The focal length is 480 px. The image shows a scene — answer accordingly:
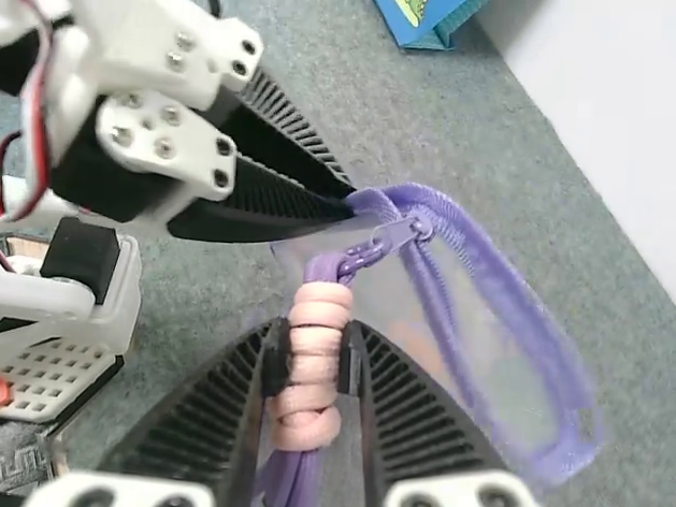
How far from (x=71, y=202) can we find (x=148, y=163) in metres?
0.030

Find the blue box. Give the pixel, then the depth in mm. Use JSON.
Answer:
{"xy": [423, 16], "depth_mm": 544}

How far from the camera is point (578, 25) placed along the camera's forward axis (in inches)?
20.42

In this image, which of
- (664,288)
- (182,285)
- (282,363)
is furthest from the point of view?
(664,288)

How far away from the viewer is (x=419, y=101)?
0.531 meters

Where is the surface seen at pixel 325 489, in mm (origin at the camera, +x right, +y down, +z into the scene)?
(-8, 157, 323)

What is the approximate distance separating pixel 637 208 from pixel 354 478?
0.409 metres

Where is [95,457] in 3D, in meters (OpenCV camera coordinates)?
(-0.147, 0.123, 0.296)

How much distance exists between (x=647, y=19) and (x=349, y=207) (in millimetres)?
445

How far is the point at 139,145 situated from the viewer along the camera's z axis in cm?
12.4

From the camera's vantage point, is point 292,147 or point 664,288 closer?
point 292,147

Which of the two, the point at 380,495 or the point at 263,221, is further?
the point at 263,221

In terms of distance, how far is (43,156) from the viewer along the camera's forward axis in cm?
12.9

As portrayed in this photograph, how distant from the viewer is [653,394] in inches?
17.15

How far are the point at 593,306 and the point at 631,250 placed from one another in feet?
0.334

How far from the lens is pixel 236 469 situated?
8.8 cm

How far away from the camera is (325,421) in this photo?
136 mm

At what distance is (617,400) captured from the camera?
1.383 feet
